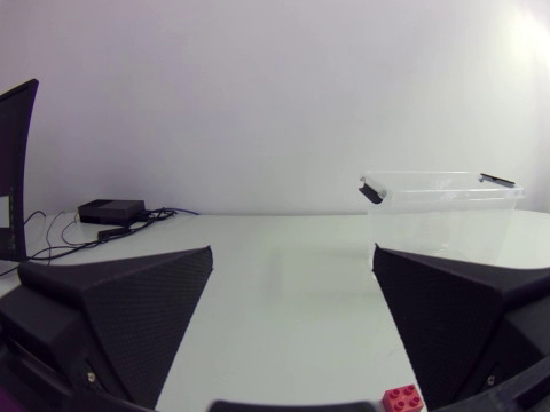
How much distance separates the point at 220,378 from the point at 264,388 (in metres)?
0.050

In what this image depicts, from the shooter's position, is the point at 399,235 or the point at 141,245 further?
the point at 141,245

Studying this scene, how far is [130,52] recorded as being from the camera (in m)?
0.699

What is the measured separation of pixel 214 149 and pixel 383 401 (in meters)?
0.755

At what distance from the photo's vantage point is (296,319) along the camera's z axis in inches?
13.55

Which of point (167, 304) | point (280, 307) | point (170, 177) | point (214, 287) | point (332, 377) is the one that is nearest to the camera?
point (167, 304)

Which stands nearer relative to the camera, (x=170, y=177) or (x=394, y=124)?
(x=394, y=124)

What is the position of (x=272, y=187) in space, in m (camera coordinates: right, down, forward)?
(-0.009, -0.058, 0.797)

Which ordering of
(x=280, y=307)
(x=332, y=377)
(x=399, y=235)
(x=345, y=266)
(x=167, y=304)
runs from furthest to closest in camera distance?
1. (x=345, y=266)
2. (x=280, y=307)
3. (x=399, y=235)
4. (x=332, y=377)
5. (x=167, y=304)

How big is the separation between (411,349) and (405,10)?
0.935 m

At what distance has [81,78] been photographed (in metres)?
0.735

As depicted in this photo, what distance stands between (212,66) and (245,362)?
30.18 inches

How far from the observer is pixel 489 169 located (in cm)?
71.0

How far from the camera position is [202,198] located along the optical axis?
828mm

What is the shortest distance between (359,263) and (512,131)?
0.859 metres

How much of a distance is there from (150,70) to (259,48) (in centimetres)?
37.8

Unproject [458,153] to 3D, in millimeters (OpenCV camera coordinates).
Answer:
(624, -168, 710)

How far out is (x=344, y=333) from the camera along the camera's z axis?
0.307 m

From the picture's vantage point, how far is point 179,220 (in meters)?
0.785

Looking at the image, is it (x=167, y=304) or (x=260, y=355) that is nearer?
(x=167, y=304)

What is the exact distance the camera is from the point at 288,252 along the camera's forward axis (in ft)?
1.840

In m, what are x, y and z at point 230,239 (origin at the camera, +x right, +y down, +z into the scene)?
(-0.110, 0.084, 0.636)

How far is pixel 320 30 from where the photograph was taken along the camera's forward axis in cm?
64.3
